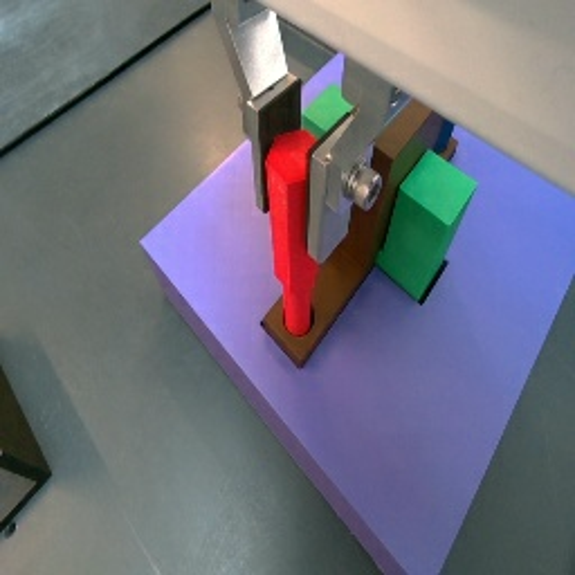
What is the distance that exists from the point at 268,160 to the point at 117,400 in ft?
0.627

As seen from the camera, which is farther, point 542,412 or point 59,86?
point 59,86

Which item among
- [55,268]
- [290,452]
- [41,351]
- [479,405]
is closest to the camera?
[479,405]

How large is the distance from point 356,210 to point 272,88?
7.7 cm

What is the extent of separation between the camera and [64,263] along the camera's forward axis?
0.308 m

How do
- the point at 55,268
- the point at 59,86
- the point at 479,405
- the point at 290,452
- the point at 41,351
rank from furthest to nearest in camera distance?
1. the point at 59,86
2. the point at 55,268
3. the point at 41,351
4. the point at 290,452
5. the point at 479,405

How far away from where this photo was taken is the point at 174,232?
24.8cm

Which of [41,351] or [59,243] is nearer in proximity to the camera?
[41,351]

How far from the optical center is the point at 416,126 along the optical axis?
166 millimetres

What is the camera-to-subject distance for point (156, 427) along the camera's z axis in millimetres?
247

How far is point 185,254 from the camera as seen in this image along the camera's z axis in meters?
0.240

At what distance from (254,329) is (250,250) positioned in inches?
1.78

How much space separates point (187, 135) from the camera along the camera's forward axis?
369 millimetres

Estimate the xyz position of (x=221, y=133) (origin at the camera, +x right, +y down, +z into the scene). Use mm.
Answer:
(-63, -121, 368)

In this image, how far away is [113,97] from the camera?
1.312 feet

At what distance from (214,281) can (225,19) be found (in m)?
0.130

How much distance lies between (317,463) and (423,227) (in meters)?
0.109

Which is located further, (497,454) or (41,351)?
(41,351)

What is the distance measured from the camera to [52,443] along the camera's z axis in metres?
0.245

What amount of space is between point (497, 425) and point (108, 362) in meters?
0.262

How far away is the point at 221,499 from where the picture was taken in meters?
0.227

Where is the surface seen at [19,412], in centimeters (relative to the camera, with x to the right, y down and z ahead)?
(-18.9, 6.8, 25.0)

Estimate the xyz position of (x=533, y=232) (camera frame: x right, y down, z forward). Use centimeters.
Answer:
(17.2, -2.8, 23.7)
